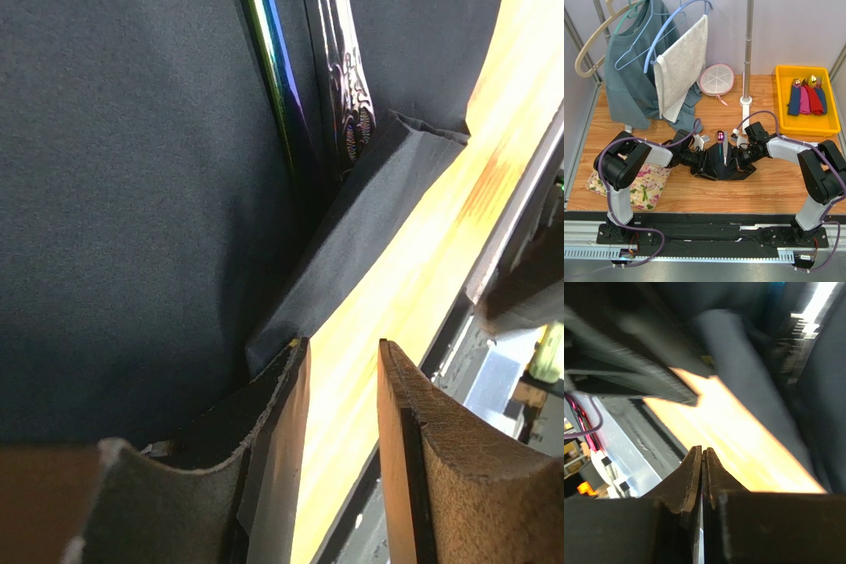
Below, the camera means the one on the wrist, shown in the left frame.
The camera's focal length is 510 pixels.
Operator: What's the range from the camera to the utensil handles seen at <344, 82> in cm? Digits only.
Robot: 12.1
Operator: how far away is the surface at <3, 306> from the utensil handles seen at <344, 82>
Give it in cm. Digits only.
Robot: 8.7
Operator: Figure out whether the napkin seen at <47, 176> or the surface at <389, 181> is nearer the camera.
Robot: napkin seen at <47, 176>
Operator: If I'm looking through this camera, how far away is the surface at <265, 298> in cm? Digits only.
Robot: 13.0
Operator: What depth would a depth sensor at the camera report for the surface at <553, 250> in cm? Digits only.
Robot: 13.0
